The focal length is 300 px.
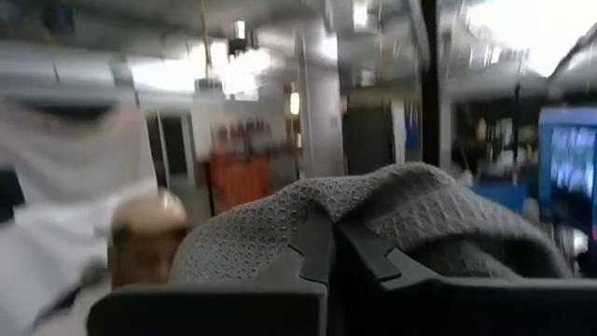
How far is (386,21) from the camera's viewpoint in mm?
4088

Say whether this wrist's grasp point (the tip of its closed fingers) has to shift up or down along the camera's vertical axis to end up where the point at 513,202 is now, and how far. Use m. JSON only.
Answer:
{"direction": "down", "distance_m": 0.196}

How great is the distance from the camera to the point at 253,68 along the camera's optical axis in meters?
4.109

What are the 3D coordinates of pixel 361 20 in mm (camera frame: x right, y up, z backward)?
(786, 1993, -4015)

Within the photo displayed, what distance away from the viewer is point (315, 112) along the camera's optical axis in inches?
164.81

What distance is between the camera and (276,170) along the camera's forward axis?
4.193 metres

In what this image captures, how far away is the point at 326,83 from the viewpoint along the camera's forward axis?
4.179 m

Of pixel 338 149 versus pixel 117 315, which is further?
pixel 338 149

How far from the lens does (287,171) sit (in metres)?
4.230

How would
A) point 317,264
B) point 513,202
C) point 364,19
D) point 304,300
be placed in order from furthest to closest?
point 364,19, point 513,202, point 317,264, point 304,300

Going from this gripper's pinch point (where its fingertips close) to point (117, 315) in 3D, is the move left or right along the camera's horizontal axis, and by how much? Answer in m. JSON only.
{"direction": "left", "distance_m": 0.032}

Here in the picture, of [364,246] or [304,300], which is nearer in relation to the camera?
[304,300]

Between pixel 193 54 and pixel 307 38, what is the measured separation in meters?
1.523

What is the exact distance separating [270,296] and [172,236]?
73.6 cm

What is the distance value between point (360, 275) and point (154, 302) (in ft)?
0.151

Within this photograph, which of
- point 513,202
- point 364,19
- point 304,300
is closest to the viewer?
point 304,300

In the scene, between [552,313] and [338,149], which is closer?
[552,313]

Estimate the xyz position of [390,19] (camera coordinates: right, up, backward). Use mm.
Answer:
(1195, 2043, -4085)

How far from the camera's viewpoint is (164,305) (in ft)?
0.112

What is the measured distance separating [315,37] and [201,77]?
1618 mm

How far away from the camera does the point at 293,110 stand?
13.904 ft

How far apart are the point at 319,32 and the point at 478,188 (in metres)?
2.891

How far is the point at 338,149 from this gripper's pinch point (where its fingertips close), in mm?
4179

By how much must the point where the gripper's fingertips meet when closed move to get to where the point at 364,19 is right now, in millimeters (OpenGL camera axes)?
(814, 2026, -3910)

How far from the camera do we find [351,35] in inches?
161.04

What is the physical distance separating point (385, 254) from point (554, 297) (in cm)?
3.8

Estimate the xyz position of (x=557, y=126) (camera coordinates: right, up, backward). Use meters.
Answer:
(1.036, 0.173, -1.214)
